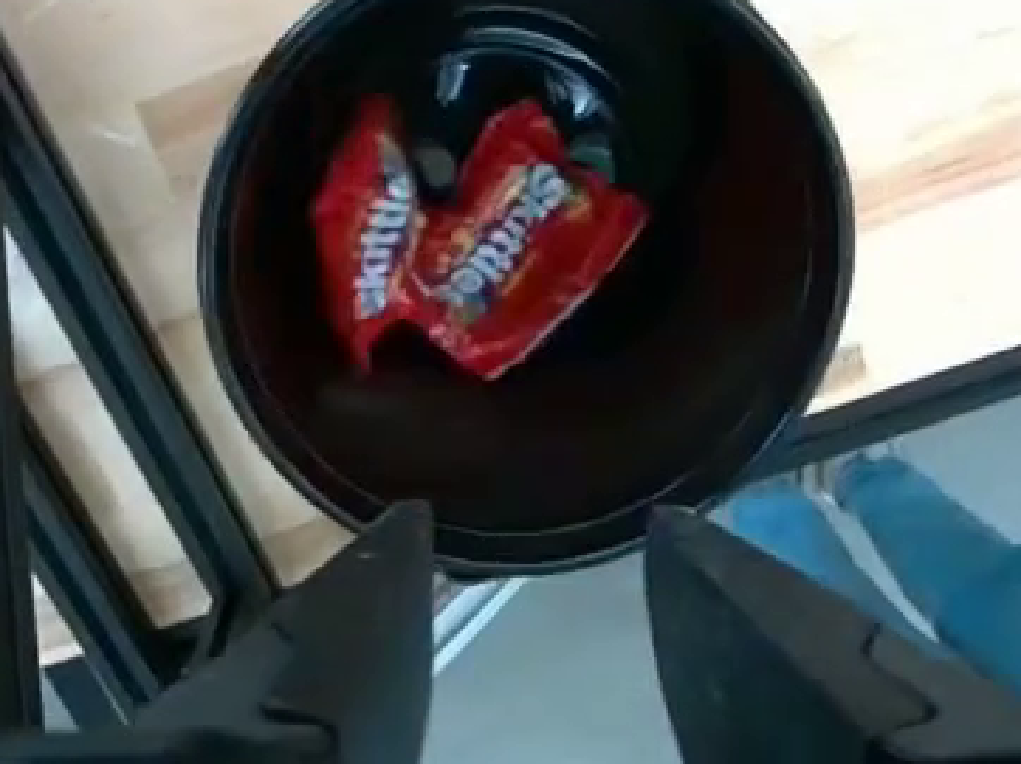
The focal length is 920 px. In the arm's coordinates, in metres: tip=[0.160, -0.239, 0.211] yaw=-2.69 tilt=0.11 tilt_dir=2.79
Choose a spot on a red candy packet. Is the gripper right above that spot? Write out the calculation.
Red candy packet: pixel (537, 235)
Where the gripper would land: (445, 188)
Error right in the image: about 0.028 m
Error up in the image: about -0.014 m
Image right, in the arm's axes = (cos(yaw), sin(yaw)) = (cos(-2.69), sin(-2.69)) = (-0.900, -0.436)
Image up, in the arm's axes = (-sin(yaw), cos(yaw)) = (0.436, -0.900)
Move = error right * image right + error up * image up = 0.028 * (-0.900, -0.436) + (-0.014) * (0.436, -0.900) = (-0.031, 0.000) m
Target = tip + move = (0.160, -0.239) + (-0.031, 0.000) = (0.129, -0.239) m
Length of the move = sqrt((-0.031)^2 + 0.000^2) = 0.031 m
Lined up (within 0.02 m)? 0.031 >= 0.02, so no
